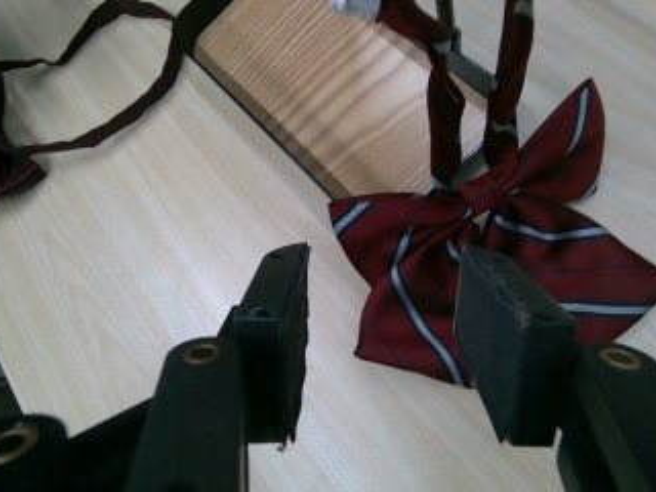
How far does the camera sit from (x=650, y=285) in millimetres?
195

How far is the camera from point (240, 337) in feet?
0.237

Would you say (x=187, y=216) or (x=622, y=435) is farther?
(x=187, y=216)

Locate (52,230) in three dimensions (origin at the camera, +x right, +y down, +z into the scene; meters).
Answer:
(-0.187, -0.010, 0.305)

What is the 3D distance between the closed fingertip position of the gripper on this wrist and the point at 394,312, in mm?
107

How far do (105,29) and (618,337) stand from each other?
387 millimetres

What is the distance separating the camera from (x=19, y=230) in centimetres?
31.3

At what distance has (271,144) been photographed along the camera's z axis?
27.3 centimetres

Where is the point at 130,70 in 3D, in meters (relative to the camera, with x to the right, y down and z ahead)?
(-0.141, -0.125, 0.320)

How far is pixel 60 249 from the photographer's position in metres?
0.300

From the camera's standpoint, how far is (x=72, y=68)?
0.337 meters

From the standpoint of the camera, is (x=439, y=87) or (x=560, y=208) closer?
(x=439, y=87)

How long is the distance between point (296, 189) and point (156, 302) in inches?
4.25

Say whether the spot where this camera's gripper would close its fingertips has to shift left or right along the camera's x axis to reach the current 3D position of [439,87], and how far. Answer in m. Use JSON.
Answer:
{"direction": "right", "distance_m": 0.026}

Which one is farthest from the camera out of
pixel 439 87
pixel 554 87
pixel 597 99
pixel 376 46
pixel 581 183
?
pixel 376 46

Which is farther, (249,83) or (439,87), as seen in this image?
(249,83)

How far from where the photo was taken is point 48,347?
0.931 feet

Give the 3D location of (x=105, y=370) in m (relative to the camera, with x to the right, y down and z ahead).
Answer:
(-0.133, 0.074, 0.268)

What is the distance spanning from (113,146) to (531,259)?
10.77 inches

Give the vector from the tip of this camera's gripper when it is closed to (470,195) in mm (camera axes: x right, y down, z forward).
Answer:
(51, -28, 82)

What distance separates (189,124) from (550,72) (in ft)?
0.719

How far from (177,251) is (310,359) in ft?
0.352

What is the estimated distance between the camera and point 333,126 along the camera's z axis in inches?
10.01

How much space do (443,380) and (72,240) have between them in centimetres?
25.0

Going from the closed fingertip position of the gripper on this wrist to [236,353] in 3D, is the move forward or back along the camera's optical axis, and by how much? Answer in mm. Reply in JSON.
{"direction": "back", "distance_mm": 42}

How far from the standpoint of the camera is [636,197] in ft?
0.693

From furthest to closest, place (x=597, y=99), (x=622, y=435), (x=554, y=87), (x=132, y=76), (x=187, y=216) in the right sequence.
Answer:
(x=132, y=76) → (x=187, y=216) → (x=554, y=87) → (x=597, y=99) → (x=622, y=435)
